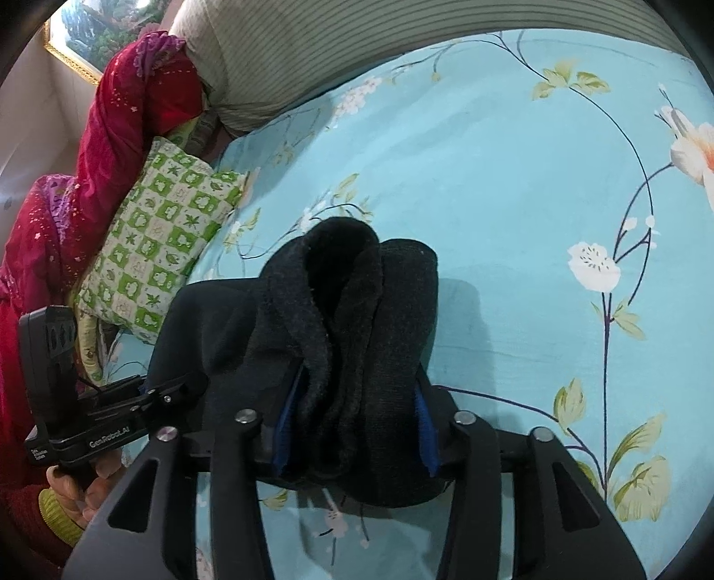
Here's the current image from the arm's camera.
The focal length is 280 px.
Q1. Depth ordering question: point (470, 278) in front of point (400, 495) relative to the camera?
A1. No.

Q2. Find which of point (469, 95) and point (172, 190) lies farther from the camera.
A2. Point (172, 190).

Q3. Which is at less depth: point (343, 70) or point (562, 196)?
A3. Point (562, 196).

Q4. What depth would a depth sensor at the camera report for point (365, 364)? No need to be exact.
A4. About 99 mm.

